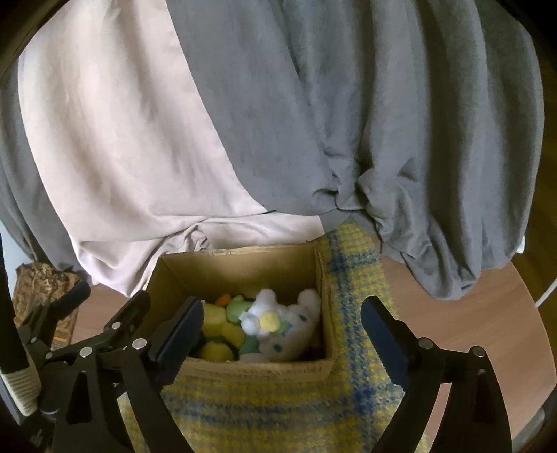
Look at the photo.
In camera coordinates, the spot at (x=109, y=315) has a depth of 39 centimetres.
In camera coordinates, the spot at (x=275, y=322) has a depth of 25 centimetres.
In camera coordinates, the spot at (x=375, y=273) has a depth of 40 centimetres.
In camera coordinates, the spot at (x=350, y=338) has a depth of 31 centimetres.
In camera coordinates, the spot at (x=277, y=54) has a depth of 20 centimetres.
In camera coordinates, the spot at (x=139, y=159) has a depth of 29 centimetres.
